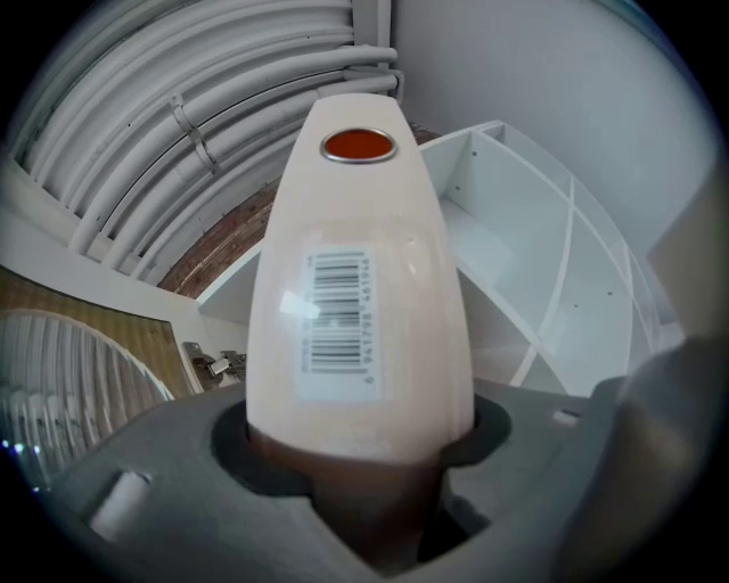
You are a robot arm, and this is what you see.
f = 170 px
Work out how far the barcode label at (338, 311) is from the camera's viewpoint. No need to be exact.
7 cm
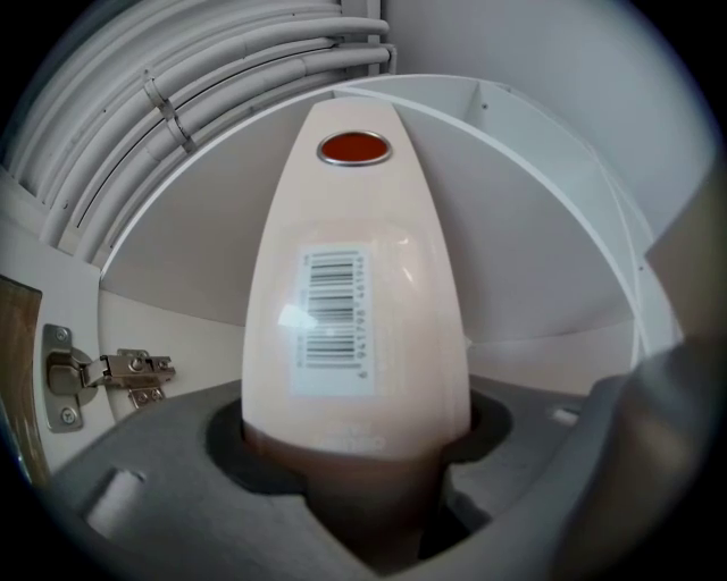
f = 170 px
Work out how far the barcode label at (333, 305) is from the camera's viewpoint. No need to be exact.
7 cm
